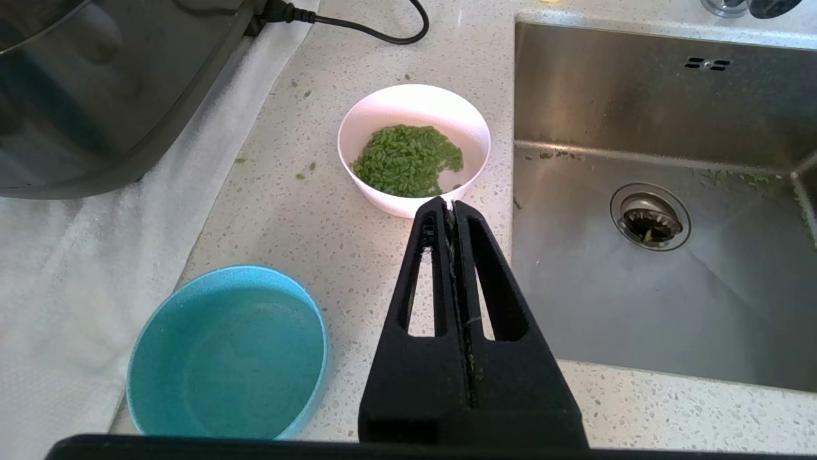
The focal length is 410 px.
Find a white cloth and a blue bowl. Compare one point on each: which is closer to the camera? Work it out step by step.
White cloth: pixel (94, 251), depth ≈ 30.0 cm
Blue bowl: pixel (231, 355), depth ≈ 27.0 cm
Comparison: 27.0 < 30.0
Closer to the camera: blue bowl
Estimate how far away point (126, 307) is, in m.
0.287
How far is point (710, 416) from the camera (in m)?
0.260
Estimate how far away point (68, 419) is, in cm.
25.5
